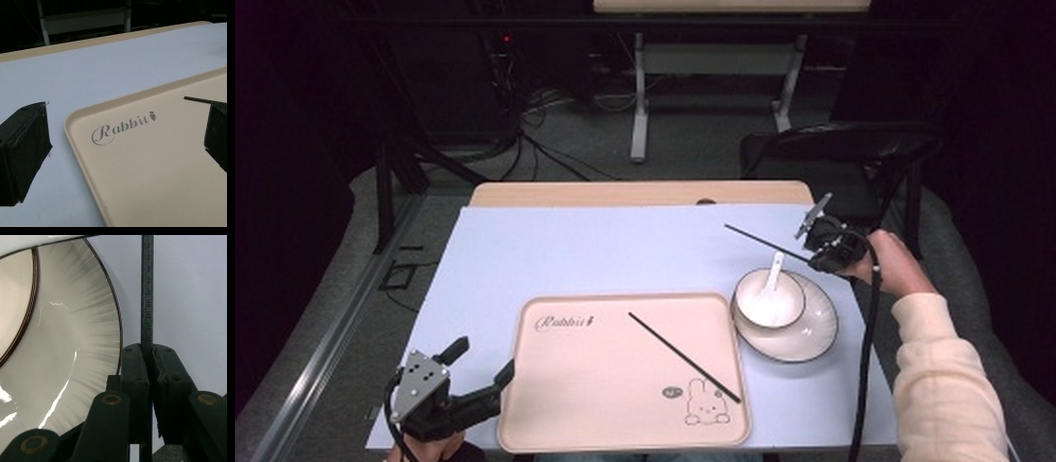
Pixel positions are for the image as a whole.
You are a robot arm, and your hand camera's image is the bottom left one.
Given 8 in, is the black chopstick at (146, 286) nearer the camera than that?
Yes
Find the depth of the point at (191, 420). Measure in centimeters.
Approximately 6.7 cm
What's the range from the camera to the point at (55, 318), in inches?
Approximately 6.1 in
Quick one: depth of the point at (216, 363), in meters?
Approximately 0.192 m
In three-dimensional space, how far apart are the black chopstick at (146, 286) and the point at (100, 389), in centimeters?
Approximately 8.6 cm
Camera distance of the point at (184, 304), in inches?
Approximately 7.2 in
